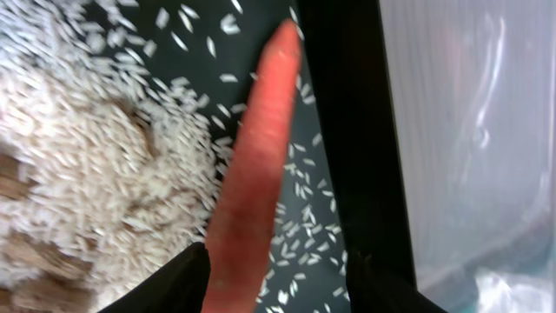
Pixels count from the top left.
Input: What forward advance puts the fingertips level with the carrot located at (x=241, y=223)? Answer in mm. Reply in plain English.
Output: Counting only the direction the gripper points, the carrot located at (x=241, y=223) is ahead of the jaw tips by 17mm.
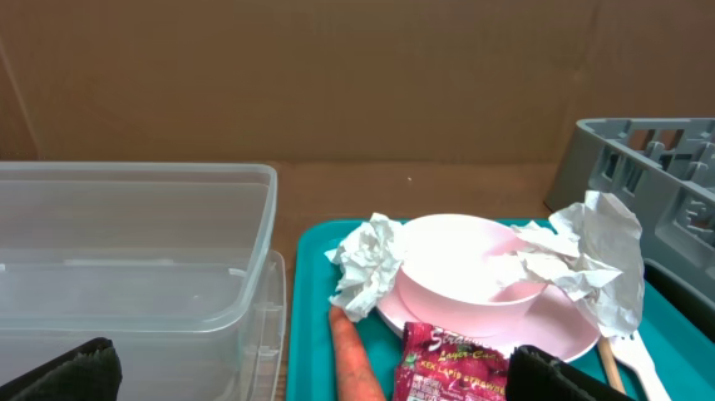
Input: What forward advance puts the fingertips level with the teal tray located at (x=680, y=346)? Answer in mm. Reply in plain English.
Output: Counting only the direction the gripper points, the teal tray located at (x=680, y=346) is ahead of the jaw tips by 156mm.
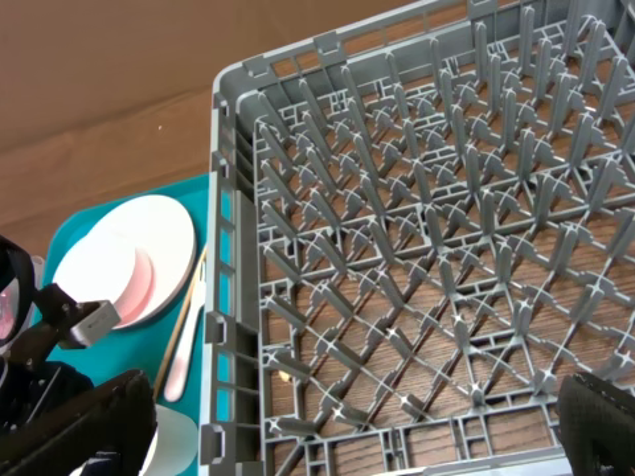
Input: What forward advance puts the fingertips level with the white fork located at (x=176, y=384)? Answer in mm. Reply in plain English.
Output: Counting only the direction the gripper points, the white fork located at (x=176, y=384) is ahead of the jaw tips by 282mm.
